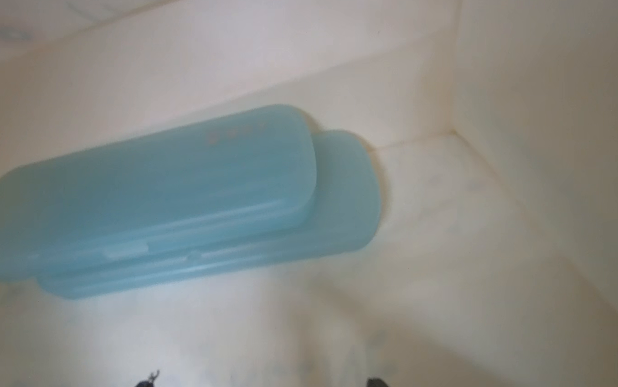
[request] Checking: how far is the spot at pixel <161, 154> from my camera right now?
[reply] 17.5 centimetres.
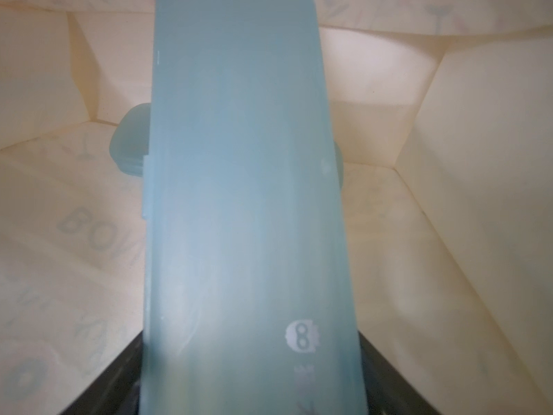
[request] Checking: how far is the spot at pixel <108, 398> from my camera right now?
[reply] 5.8 centimetres.
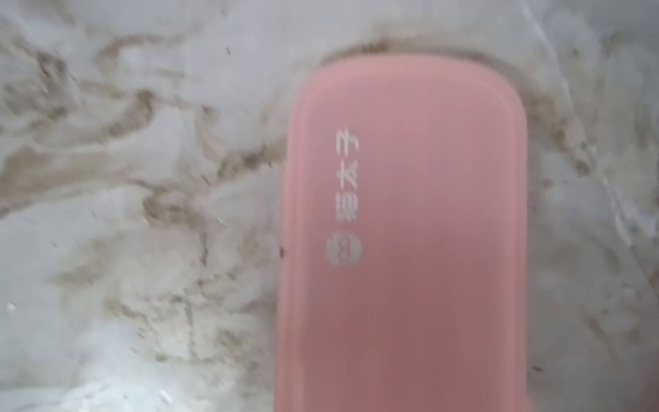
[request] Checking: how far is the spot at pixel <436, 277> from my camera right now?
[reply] 11.9 centimetres.
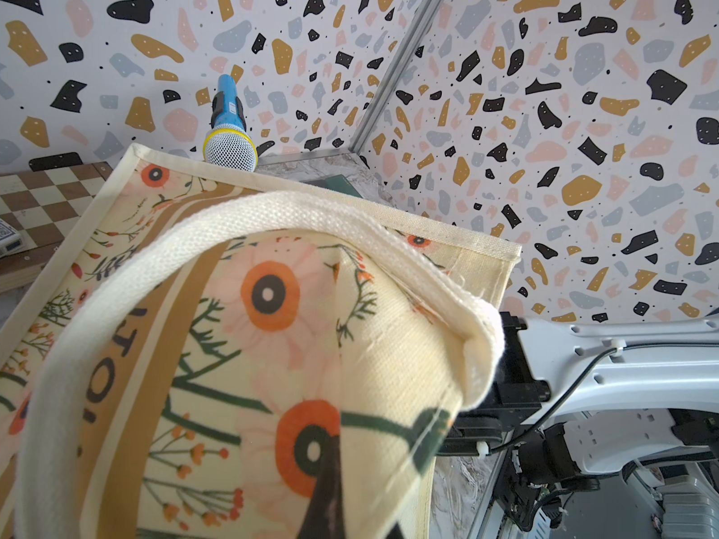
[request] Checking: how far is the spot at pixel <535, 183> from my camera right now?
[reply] 69.1 centimetres.
